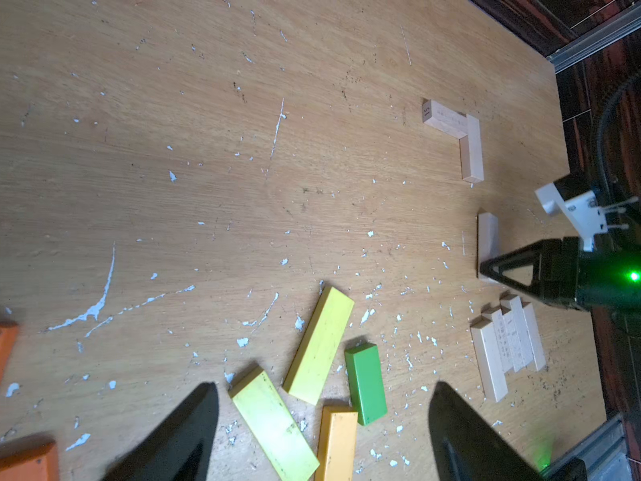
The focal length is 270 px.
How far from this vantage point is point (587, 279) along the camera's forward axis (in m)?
0.27

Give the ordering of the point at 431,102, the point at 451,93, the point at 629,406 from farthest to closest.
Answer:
the point at 629,406
the point at 451,93
the point at 431,102

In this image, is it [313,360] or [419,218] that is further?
[419,218]

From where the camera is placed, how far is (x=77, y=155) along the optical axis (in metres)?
0.18

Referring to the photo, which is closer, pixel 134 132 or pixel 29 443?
pixel 29 443

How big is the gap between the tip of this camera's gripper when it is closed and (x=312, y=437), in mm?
174

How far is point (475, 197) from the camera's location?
40.0cm

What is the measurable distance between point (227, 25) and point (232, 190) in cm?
14.2

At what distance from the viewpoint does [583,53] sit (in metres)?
0.61

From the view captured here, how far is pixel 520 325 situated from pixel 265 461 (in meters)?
0.38

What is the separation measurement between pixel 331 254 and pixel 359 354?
0.09 meters

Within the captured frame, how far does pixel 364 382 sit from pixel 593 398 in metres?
0.56

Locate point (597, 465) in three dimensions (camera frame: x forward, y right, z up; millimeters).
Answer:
(468, 480, -366)

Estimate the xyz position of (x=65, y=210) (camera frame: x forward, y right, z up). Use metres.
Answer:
(0.169, -0.163, 0.018)

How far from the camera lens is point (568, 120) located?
644 mm

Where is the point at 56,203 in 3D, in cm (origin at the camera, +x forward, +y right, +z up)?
(16.8, -16.7, 2.2)

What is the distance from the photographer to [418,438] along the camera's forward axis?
288 mm

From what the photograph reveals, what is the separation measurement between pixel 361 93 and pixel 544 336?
465 millimetres

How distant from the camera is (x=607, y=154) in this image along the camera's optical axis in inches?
23.18

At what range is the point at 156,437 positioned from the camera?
68 mm

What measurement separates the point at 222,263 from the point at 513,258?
0.33 m

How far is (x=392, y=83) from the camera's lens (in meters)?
0.34

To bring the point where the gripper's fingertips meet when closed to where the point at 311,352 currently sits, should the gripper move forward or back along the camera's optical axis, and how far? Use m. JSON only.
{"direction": "forward", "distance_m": 0.132}

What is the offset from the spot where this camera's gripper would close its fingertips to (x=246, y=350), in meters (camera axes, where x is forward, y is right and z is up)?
(0.119, -0.058, -0.031)

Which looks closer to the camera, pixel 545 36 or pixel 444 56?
pixel 444 56

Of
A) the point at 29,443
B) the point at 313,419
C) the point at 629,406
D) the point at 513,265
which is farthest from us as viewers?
the point at 629,406

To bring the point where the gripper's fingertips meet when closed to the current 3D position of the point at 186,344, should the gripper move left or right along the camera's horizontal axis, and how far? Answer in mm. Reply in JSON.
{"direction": "left", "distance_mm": 96}
